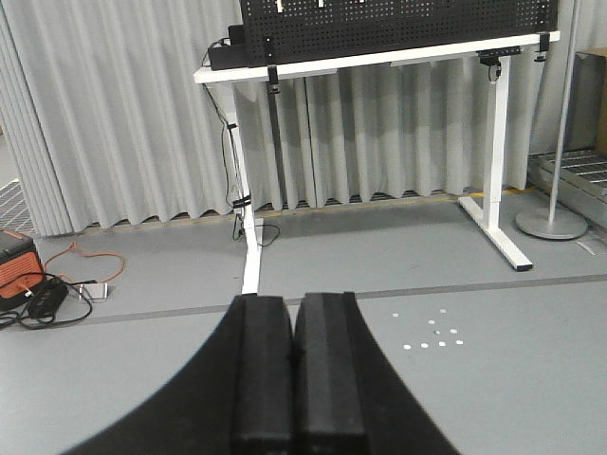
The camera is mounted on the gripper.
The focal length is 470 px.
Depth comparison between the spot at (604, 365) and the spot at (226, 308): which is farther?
the spot at (226, 308)
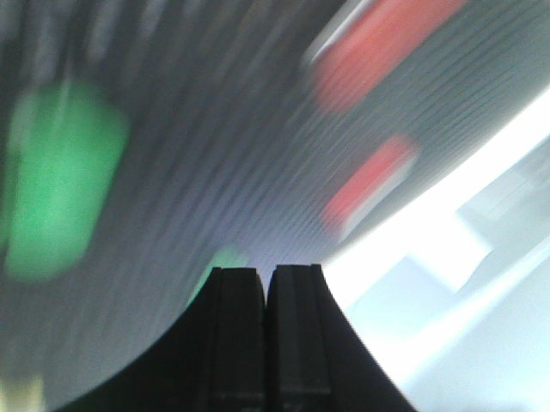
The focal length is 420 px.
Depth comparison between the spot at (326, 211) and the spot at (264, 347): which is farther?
the spot at (326, 211)
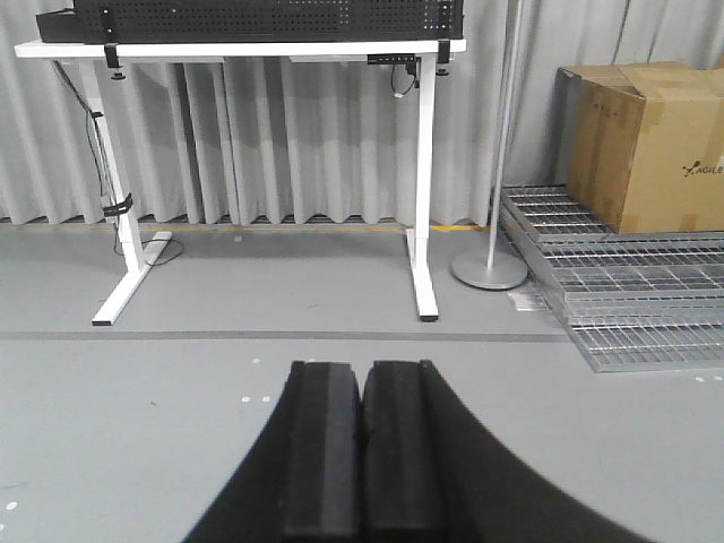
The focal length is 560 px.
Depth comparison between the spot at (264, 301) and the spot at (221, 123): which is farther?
the spot at (221, 123)
